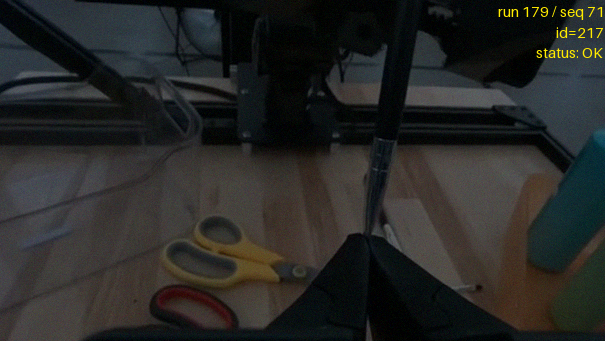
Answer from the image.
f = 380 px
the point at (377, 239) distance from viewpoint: 99 millimetres
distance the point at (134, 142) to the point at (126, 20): 2945 millimetres
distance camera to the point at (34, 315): 288 millimetres
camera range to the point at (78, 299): 300 millimetres
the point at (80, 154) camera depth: 440 millimetres
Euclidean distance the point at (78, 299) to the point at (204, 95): 342 millimetres
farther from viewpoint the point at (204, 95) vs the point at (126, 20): the point at (126, 20)
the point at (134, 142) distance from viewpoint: 460 millimetres
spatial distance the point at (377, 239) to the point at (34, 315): 299 millimetres
